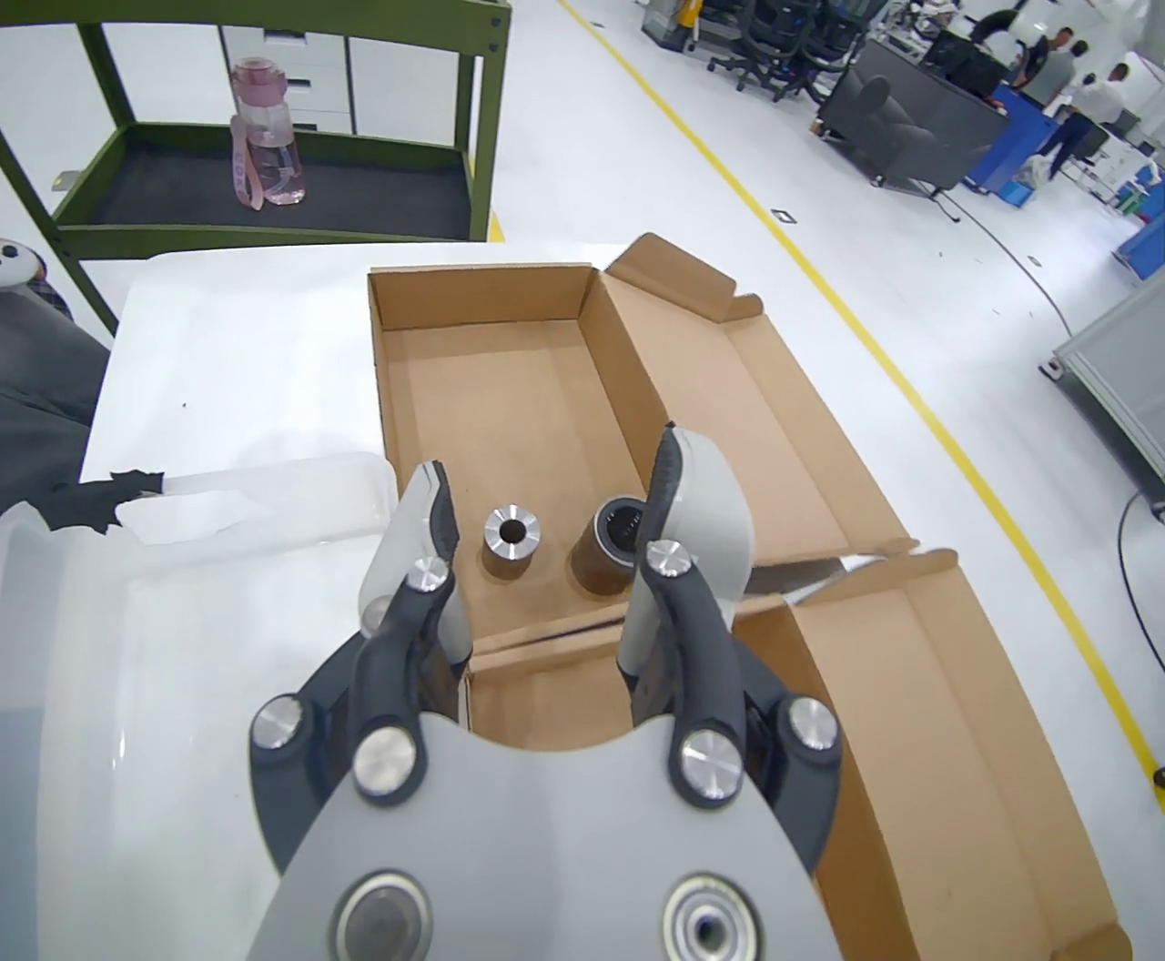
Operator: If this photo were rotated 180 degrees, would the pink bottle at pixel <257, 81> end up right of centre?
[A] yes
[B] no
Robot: A
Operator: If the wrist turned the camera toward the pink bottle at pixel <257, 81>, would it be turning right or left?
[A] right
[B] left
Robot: B
